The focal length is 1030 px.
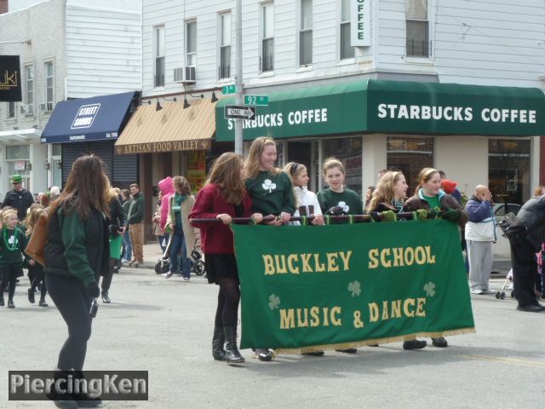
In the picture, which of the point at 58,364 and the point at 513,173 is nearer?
the point at 58,364

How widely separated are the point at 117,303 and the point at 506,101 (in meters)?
12.0

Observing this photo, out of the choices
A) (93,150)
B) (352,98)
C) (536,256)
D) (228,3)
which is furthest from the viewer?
(93,150)

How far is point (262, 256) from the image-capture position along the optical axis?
9.51m

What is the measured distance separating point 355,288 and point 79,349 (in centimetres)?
328

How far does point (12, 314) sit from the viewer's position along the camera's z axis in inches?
544

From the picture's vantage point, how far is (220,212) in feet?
31.3

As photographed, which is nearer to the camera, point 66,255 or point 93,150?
point 66,255

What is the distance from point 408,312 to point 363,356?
67 cm

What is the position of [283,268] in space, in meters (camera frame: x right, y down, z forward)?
(0.11, 0.60, 9.62)

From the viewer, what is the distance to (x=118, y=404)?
7.75 m

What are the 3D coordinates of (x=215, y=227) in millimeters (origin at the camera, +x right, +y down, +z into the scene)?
(-527, 207, 9492)

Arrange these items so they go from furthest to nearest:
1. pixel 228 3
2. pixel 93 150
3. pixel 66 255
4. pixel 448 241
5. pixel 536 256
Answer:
pixel 93 150, pixel 228 3, pixel 536 256, pixel 448 241, pixel 66 255

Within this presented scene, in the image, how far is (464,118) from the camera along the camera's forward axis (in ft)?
76.2

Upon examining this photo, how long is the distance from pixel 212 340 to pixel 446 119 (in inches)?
549

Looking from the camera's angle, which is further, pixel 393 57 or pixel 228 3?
pixel 228 3

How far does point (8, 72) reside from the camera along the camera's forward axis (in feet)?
87.1

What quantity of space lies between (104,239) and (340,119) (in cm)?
1553

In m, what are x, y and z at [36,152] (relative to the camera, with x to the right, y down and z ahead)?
(-8.50, -1.88, 37.22)

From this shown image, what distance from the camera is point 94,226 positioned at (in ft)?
24.8

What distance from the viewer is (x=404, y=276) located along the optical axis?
33.7 feet

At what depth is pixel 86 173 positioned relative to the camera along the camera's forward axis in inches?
300

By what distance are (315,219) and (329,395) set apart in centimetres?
231
